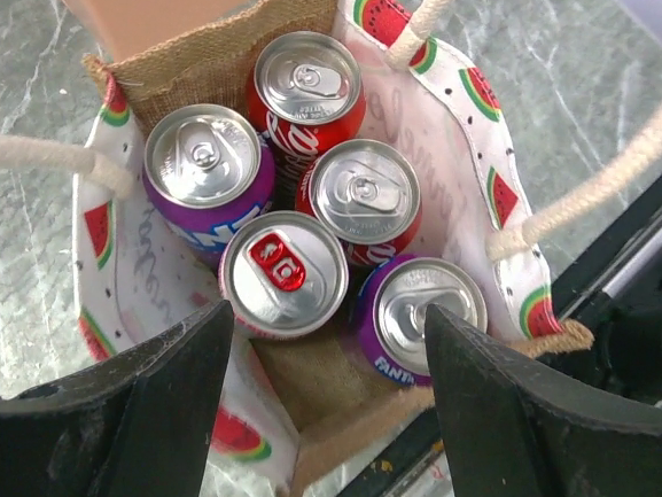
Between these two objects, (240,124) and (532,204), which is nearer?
(240,124)

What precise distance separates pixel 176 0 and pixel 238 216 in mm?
202

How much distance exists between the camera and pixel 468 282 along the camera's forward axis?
21.0 cm

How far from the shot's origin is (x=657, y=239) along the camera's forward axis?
14.07 inches

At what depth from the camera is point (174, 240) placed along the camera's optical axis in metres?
0.277

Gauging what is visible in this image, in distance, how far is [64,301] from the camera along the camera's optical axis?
0.298 metres

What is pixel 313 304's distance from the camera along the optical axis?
0.181 m

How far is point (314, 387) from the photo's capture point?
299mm

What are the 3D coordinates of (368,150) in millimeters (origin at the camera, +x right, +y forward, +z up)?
(19, 223, 48)

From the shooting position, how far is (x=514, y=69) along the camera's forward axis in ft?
1.258

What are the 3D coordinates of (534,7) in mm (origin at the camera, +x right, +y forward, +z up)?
(182, 403, 216)

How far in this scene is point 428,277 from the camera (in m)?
0.210

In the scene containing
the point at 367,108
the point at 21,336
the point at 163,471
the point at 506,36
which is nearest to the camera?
the point at 163,471

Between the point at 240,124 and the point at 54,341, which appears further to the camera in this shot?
the point at 54,341

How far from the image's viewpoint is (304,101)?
8.83 inches

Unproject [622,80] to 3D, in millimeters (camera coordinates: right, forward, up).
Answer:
(257, 394, 148)

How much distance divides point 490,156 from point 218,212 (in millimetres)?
127

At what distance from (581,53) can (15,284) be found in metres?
0.484

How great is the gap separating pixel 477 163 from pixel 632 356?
7.22 inches

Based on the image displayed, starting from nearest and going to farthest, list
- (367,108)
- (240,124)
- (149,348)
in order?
(149,348)
(240,124)
(367,108)

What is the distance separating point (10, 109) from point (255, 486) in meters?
0.316

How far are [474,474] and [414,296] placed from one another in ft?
0.415
